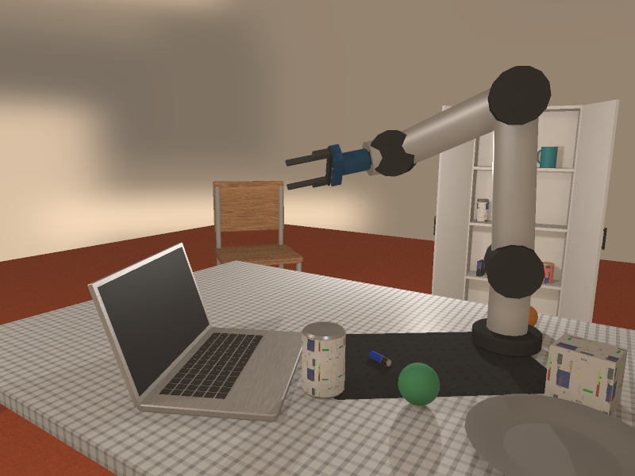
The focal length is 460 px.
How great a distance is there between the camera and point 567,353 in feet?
2.424

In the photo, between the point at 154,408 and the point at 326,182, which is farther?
the point at 326,182

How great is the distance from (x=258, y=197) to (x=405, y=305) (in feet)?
5.507

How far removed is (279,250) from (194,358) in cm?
180.1

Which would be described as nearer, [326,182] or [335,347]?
[335,347]

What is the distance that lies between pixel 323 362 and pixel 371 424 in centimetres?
12.0

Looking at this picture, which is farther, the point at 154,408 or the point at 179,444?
the point at 154,408

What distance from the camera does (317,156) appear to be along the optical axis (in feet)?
3.398

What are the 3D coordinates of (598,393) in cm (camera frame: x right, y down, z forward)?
(43.5, 24.2, 71.4)

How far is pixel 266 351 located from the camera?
92.3 centimetres

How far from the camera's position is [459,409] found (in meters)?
0.740

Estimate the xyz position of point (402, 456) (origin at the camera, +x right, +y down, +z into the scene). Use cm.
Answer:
(11.6, 29.6, 62.4)

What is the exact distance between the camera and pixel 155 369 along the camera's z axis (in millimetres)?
790

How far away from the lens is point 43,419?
71.6cm

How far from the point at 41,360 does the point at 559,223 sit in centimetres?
252.0

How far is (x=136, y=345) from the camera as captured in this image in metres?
0.757

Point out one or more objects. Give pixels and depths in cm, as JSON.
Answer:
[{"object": "can", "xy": [323, 359], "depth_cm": 75.0}, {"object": "ball", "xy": [418, 384], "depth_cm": 72.1}, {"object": "laptop", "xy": [188, 347], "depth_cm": 92.0}, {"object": "battery", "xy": [379, 358], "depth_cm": 89.6}]

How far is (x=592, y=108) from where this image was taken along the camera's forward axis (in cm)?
220.7
